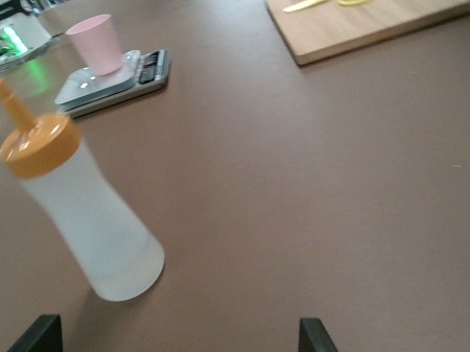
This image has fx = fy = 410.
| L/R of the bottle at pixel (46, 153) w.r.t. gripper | Left. |
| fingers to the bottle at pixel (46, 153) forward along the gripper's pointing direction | 10 centimeters. |
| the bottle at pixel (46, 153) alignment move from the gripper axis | 9 centimeters to the left / 6 centimeters up. |
